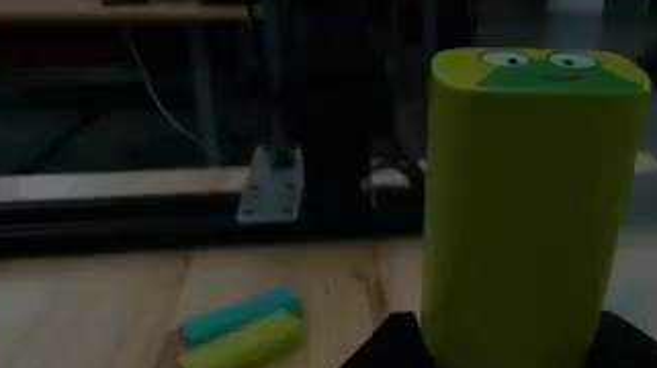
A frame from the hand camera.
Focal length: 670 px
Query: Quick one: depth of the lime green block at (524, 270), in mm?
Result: 79 mm.
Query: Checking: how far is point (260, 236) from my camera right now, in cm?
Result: 55.1 cm.
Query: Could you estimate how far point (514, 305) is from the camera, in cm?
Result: 8.1 cm.
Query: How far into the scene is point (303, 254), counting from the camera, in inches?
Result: 21.1 in.
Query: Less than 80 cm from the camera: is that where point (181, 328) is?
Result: Yes.
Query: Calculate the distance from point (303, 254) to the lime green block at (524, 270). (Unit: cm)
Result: 46.0 cm.
